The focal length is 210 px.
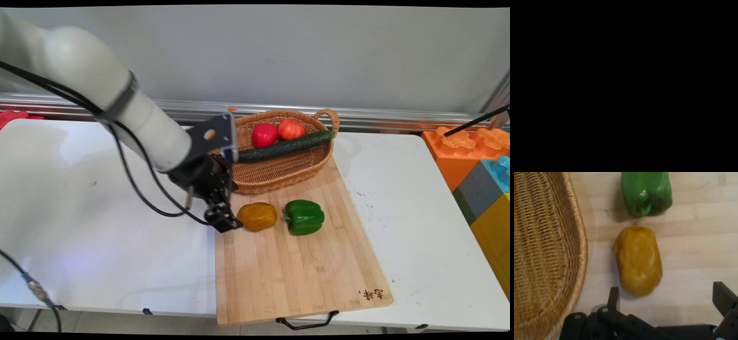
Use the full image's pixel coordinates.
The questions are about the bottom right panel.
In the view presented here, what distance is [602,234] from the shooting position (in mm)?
318

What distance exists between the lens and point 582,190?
0.335m

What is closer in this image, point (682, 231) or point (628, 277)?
point (628, 277)

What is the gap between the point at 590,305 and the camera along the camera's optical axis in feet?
0.985

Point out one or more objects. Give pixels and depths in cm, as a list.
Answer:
- green bell pepper [646, 191]: 27.2 cm
- potato [638, 259]: 26.3 cm

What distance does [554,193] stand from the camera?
32.4 centimetres

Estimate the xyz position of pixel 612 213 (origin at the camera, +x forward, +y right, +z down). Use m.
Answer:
(0.324, -0.021, -0.065)

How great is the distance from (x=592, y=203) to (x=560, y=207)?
1.87 inches

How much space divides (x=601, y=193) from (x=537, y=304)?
0.619 ft

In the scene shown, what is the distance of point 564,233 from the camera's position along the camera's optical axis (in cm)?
31.6

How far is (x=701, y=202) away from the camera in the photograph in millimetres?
318

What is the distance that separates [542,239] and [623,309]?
15.7 cm

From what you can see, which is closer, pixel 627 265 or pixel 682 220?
pixel 627 265

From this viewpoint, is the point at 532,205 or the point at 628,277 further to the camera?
the point at 532,205

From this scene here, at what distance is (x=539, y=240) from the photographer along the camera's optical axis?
31.8 centimetres

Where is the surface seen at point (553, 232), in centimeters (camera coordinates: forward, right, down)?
(31.8, -10.8, -3.5)

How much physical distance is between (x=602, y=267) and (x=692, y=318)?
0.143 metres

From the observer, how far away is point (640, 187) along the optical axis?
0.895ft
